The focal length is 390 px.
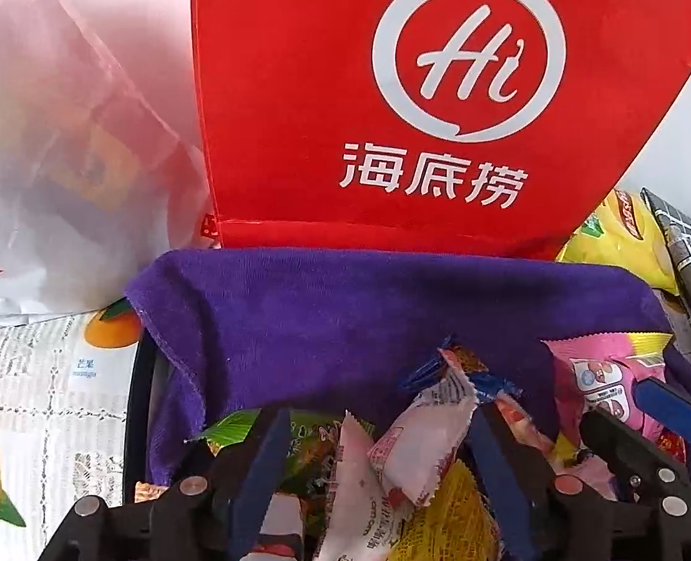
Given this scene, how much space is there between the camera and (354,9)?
117 millimetres

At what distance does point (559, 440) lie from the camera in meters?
0.180

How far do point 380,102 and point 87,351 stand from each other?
8.34 inches

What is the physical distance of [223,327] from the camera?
0.209m

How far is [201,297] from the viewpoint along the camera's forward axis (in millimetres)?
206

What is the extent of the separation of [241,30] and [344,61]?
1.69 inches

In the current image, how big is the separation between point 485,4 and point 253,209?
0.148 m

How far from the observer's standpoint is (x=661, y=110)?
0.134m

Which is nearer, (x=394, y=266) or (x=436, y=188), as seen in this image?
(x=436, y=188)

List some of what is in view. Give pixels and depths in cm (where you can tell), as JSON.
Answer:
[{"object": "yellow packet", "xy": [437, 541], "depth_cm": 12.0}, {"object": "white plastic bag", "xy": [13, 129]}, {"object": "purple cloth", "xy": [356, 316], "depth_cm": 22.4}, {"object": "red paper bag", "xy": [450, 67], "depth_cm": 13.6}]

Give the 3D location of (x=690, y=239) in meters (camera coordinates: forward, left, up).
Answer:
(0.320, -0.409, 0.061)

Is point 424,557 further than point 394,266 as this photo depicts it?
No

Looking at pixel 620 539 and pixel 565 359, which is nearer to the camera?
pixel 620 539

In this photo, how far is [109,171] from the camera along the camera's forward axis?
161 mm

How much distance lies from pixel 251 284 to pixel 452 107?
139 mm

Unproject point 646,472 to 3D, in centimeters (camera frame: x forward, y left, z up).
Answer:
(8.8, -10.2, -6.4)

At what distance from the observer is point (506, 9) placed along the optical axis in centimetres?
11.3

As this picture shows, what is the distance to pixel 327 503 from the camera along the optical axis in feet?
0.410
